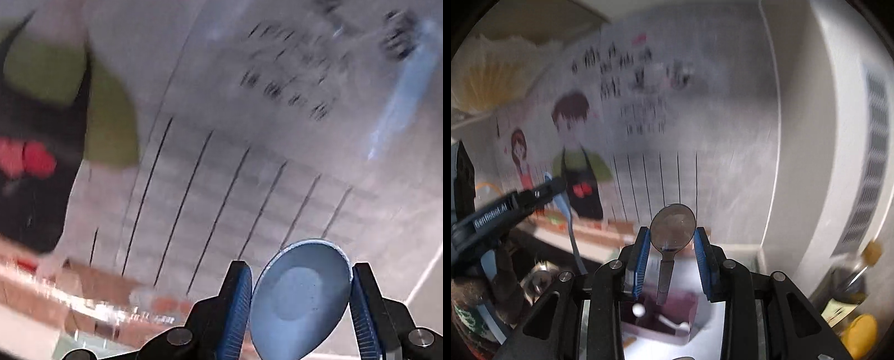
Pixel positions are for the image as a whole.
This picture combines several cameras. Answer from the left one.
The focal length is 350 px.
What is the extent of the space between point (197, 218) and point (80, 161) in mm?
139

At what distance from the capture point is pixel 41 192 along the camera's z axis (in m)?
0.35

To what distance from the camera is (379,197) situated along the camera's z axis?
37.1 cm

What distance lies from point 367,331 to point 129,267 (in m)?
0.34

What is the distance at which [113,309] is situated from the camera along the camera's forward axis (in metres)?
0.40

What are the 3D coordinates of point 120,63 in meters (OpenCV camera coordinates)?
(-0.100, -0.109, 0.308)

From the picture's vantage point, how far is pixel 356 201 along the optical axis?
0.37m

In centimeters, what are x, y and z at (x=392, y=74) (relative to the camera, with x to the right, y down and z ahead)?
(17.6, -11.3, 32.0)

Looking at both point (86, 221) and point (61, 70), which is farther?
point (86, 221)

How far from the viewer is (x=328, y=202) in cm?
36.9

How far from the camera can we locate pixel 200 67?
0.31m

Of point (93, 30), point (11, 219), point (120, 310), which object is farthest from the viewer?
point (120, 310)

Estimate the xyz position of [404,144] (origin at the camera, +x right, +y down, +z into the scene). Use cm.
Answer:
(20.4, -4.2, 34.9)

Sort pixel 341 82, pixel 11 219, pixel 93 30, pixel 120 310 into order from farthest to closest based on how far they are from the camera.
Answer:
pixel 120 310
pixel 11 219
pixel 341 82
pixel 93 30

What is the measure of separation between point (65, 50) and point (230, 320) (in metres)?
0.31

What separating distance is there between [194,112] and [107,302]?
0.26 metres

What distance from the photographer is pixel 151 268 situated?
38.7 cm

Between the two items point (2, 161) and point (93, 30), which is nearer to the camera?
point (93, 30)

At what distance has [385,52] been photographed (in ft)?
1.02

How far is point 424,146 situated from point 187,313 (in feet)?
1.17

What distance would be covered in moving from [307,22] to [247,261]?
0.27 m

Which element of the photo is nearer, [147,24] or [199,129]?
[147,24]

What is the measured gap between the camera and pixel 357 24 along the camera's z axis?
11.87 inches
